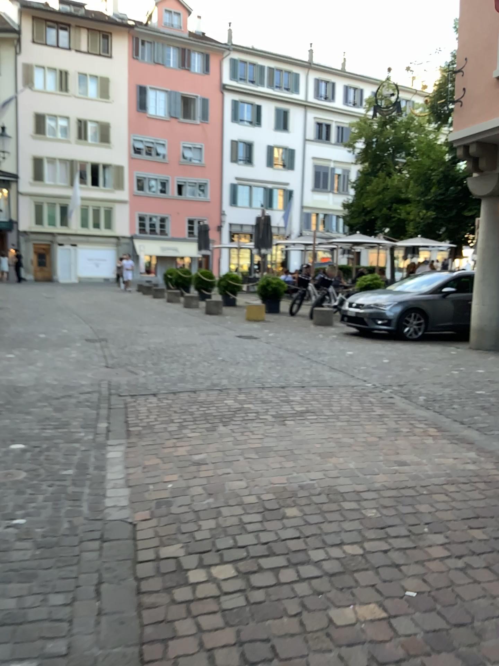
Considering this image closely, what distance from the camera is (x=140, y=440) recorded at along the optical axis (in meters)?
4.15

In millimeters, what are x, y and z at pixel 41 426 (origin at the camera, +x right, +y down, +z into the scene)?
(-1653, 806, 4461)

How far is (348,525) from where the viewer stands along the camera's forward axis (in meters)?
2.75

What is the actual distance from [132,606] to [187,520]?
2.31ft

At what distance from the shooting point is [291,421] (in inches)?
182

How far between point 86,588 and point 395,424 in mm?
2960

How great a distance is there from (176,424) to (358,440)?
1469 millimetres

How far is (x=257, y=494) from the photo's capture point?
3125 mm

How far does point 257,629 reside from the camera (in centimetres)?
197

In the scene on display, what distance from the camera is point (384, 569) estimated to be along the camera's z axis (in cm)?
235

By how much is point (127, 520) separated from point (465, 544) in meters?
1.64

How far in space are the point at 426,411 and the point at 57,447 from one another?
311cm

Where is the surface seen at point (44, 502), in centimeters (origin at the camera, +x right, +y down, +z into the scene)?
(-111, 96, 305)

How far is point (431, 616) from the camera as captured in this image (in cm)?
204

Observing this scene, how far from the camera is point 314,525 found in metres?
2.75

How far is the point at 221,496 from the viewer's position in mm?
3098

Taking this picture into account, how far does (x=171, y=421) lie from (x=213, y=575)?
7.80 feet

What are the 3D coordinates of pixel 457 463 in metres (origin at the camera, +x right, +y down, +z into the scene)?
(1.36, 0.89, 3.64)
